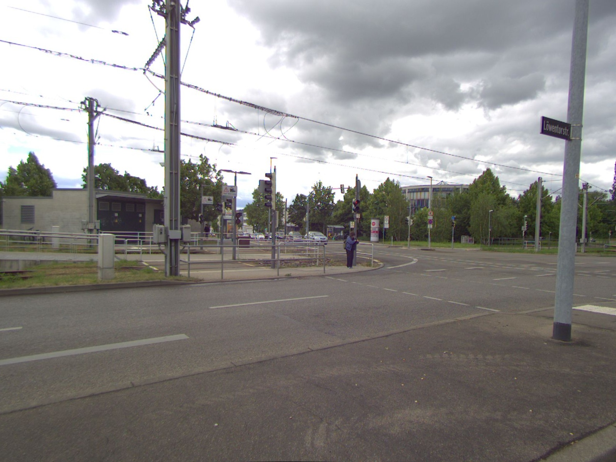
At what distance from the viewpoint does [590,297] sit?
9529 millimetres

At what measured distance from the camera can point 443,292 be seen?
9.45m

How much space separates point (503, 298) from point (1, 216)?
111 feet

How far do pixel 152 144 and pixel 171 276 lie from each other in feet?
43.8

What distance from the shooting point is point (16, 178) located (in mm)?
39135

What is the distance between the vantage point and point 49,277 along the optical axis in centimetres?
948

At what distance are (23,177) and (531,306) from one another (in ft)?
157

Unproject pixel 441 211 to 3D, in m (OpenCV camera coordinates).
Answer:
(19.43, -2.67, 56.36)

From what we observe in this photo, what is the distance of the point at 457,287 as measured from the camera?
34.3ft

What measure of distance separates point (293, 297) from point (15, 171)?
4399 cm

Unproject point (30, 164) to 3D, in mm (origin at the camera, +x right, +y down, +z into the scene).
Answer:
(-29876, -6804, 39588)

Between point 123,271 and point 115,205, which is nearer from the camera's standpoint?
point 123,271

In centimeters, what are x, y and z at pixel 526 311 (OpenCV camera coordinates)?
(413, 146, 735)

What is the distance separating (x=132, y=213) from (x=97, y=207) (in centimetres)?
351

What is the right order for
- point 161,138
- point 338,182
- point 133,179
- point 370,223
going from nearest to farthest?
point 161,138, point 338,182, point 133,179, point 370,223

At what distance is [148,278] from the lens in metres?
9.71

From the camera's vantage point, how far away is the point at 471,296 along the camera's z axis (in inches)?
361

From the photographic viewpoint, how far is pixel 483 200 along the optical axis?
56.5m

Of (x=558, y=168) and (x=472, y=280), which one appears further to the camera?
(x=472, y=280)

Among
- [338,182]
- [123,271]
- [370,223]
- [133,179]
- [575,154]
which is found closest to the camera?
[575,154]

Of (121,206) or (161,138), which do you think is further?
(121,206)

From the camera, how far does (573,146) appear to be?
5025mm

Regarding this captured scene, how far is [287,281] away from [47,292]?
5826 millimetres
